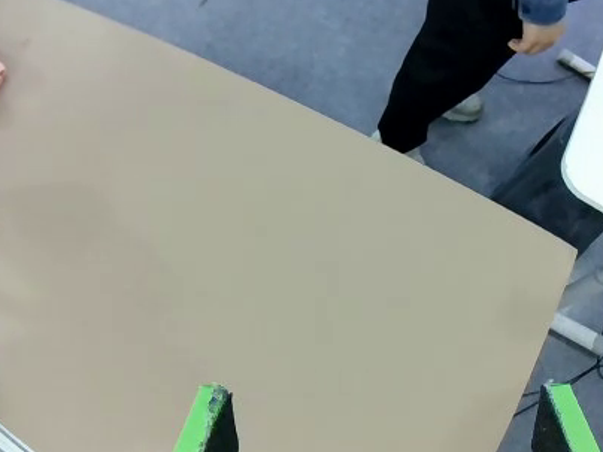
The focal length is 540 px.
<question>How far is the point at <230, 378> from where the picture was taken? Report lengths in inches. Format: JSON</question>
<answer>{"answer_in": 25.2}</answer>
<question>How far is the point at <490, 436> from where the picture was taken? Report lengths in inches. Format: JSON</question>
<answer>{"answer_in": 24.0}</answer>
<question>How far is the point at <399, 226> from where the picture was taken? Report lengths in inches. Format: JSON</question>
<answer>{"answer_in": 27.7}</answer>
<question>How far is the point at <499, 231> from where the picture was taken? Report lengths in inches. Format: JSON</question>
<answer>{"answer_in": 27.6}</answer>
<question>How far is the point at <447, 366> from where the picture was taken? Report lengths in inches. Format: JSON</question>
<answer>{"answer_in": 25.2}</answer>
